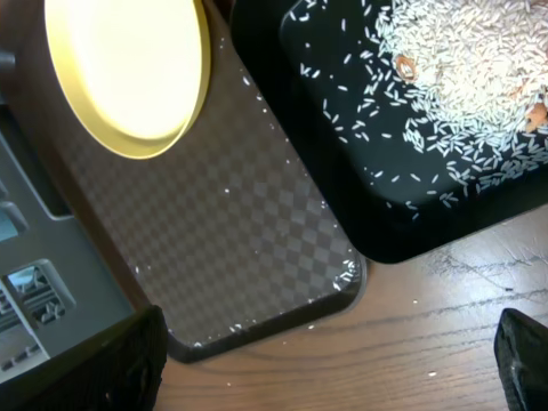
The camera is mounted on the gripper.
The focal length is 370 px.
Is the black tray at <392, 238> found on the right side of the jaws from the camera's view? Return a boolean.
true
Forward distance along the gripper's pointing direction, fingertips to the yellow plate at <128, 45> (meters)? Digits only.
0.269
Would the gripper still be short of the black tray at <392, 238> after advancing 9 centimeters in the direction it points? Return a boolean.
true
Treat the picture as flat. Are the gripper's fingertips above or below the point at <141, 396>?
above
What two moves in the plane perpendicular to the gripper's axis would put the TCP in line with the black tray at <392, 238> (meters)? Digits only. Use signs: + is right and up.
(0.043, -0.052)
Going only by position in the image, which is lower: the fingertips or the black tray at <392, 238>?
the fingertips
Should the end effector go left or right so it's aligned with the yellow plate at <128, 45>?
left
